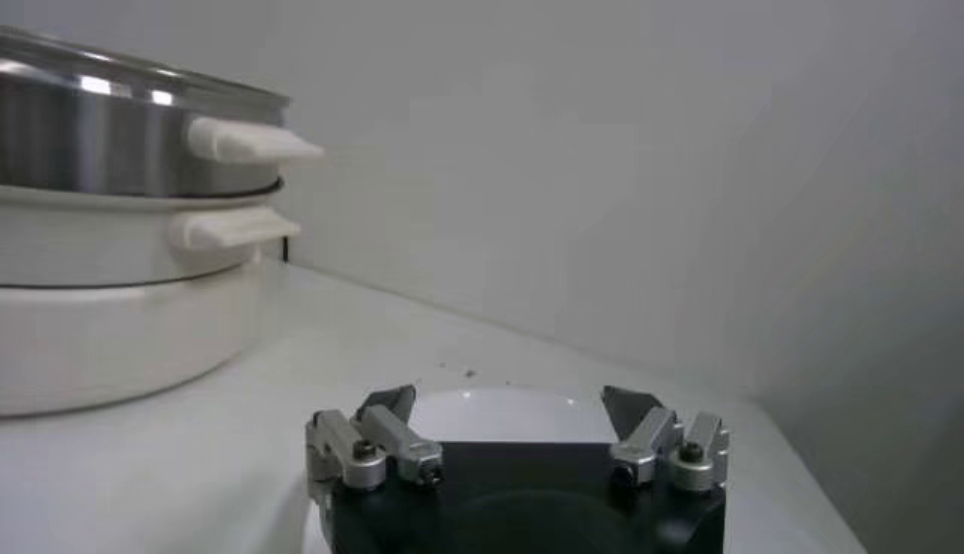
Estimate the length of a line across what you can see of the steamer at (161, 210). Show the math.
Physical span ≈ 21.3 cm
Opposite edges: (161, 63), (161, 389)
Span in pixels = 389 - 63 = 326 px
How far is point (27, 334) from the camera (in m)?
0.278
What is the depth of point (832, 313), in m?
0.543
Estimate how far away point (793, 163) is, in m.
0.518
